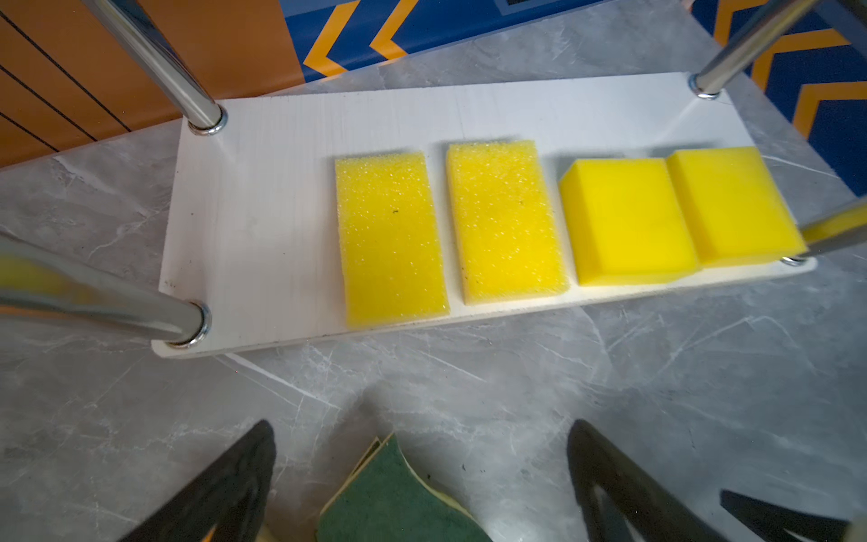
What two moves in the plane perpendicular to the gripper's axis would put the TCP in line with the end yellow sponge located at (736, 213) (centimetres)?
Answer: right 23.2 / up 2.0
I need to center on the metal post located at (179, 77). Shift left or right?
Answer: left
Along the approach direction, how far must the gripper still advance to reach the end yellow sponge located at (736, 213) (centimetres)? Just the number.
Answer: 15.0
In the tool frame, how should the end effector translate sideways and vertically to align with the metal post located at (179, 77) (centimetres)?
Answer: left 16.6 / up 10.2
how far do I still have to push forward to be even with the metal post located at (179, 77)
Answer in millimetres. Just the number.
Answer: 184
